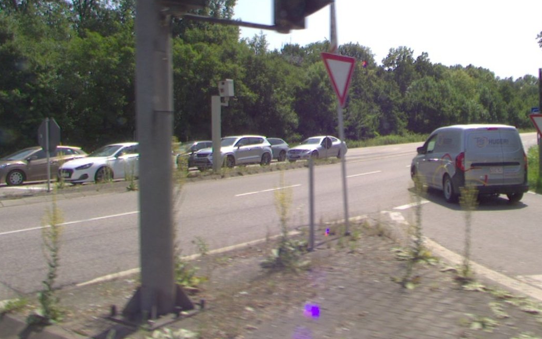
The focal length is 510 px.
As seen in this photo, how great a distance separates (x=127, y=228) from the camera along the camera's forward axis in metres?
9.39

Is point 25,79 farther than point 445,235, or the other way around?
point 25,79

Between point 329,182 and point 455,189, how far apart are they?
6068 mm

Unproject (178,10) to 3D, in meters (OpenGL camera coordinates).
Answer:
(-0.69, 1.15, -3.94)

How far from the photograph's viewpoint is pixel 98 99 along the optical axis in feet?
140

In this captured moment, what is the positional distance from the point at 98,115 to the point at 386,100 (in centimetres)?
4339

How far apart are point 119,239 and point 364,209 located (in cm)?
501

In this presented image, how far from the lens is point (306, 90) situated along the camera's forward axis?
186ft

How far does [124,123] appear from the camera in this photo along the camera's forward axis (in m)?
46.1

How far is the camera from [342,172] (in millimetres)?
21042

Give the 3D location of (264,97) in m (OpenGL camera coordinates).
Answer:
(-0.45, 6.35, -47.67)

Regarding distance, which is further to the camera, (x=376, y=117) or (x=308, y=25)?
(x=376, y=117)

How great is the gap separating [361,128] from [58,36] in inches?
1410

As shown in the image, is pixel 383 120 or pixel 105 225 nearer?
pixel 105 225

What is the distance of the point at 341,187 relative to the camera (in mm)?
15366

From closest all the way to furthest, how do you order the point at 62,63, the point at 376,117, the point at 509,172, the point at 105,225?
the point at 105,225
the point at 509,172
the point at 62,63
the point at 376,117

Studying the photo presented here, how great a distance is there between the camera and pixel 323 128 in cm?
6371

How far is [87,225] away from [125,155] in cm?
869

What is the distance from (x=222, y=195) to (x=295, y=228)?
5.88 meters

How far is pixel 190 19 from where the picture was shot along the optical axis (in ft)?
14.1

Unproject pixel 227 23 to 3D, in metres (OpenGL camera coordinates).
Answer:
(-0.35, 1.15, -4.26)

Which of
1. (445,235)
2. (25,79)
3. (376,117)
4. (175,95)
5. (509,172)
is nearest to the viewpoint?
(175,95)

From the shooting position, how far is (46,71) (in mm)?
41787
